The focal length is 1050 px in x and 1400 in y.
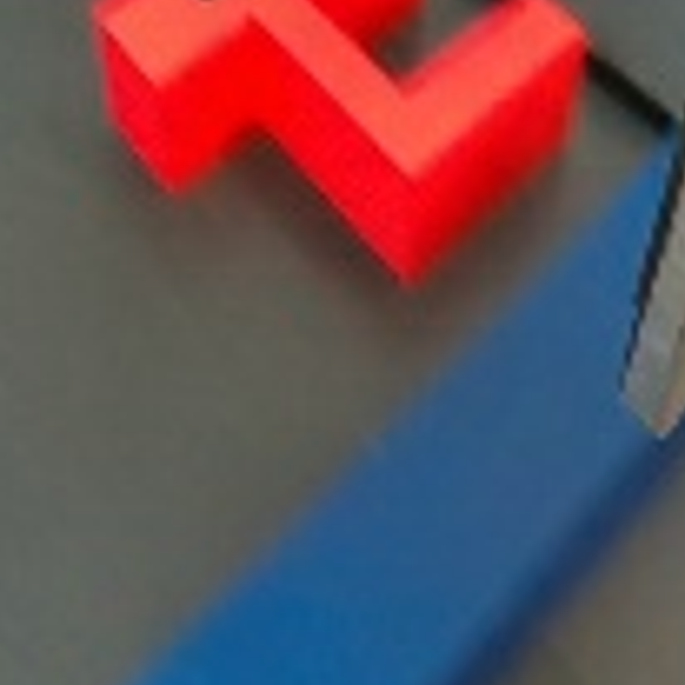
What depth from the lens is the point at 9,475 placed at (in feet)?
0.825

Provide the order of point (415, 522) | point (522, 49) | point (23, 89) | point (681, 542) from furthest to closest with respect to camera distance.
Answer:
point (23, 89) > point (522, 49) > point (681, 542) > point (415, 522)

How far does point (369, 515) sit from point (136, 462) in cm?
7.4

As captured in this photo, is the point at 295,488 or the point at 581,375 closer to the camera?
the point at 581,375

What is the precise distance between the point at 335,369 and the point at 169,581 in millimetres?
60

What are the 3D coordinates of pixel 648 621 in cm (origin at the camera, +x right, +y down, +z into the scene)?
(6.9, 4.7, 23.4)

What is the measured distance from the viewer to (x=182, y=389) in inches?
10.40

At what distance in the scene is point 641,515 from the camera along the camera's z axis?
0.812 feet

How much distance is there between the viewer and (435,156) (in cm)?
26.3

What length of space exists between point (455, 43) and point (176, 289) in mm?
110

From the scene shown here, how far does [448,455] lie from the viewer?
211 mm

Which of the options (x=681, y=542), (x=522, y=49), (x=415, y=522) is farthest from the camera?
(x=522, y=49)

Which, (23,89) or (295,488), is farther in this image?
(23,89)

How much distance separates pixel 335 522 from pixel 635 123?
15.9 cm

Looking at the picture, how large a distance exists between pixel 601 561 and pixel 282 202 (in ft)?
0.381

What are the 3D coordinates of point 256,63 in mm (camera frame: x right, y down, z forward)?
(-24, -59, 296)

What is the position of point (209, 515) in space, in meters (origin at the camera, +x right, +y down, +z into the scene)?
(-0.031, 0.031, 0.247)

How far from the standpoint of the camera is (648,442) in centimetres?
21.8

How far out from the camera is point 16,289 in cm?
27.9

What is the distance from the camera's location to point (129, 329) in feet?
0.897

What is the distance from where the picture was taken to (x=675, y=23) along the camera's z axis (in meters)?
0.304

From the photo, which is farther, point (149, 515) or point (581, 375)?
point (149, 515)

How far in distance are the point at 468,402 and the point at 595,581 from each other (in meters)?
0.050
